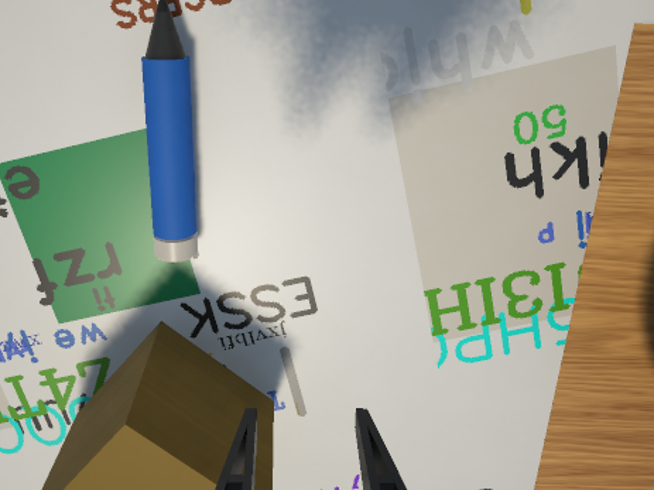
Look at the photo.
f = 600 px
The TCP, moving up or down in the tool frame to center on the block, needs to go 4 centimeters down.
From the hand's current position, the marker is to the left.
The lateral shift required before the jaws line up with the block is 4 centimeters to the left.
